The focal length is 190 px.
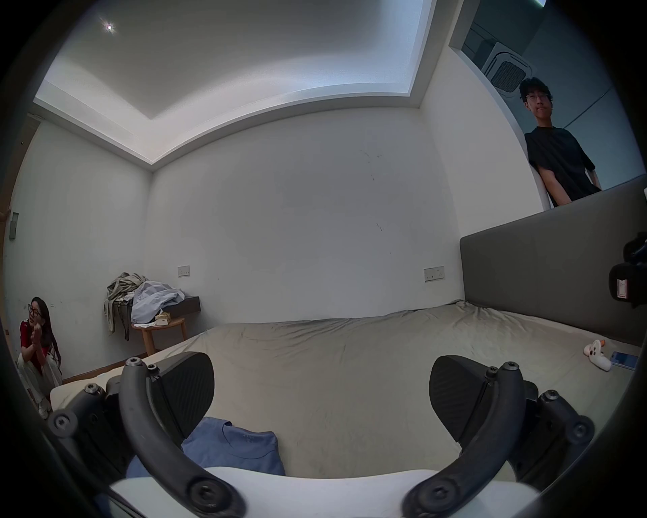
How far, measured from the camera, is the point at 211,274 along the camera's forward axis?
4.948 ft

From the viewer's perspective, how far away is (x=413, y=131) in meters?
1.38

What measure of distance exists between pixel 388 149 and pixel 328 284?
122.6cm

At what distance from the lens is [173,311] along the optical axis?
1.10 metres

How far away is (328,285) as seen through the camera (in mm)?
1391

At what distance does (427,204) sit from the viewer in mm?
1338

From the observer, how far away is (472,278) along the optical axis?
43.55 inches

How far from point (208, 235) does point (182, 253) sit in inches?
14.76

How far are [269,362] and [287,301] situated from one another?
70.4 centimetres

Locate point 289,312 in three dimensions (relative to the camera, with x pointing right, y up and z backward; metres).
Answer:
(-0.260, -0.398, -1.411)

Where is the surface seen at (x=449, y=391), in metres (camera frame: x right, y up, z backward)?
(0.057, -0.059, -0.061)

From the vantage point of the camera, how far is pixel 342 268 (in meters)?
1.39

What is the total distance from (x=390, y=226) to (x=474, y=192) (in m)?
0.69

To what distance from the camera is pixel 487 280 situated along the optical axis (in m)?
0.93

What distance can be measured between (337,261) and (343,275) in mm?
110

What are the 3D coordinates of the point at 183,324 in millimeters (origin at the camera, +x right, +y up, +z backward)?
(-1060, -486, -1152)

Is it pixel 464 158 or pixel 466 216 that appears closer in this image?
pixel 464 158

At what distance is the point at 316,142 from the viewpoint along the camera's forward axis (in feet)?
4.83

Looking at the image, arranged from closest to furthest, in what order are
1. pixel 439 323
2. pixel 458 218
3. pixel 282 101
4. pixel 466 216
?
pixel 439 323 < pixel 466 216 < pixel 458 218 < pixel 282 101

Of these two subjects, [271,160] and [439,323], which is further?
[271,160]

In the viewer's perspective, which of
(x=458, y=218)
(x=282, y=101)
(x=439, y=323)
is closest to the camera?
(x=439, y=323)

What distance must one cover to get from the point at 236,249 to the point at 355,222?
0.98 meters
